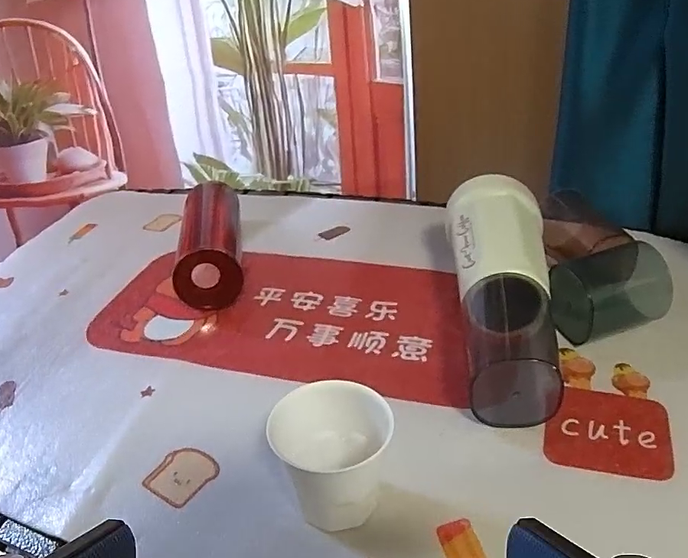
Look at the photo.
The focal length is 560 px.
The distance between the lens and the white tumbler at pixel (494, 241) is 17 inches.
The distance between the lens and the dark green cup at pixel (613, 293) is 16 inches.
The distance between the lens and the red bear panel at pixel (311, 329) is 18 inches.
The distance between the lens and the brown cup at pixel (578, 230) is 19 inches.
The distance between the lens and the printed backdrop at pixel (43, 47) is 33 inches.
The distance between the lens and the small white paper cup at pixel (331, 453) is 12 inches.
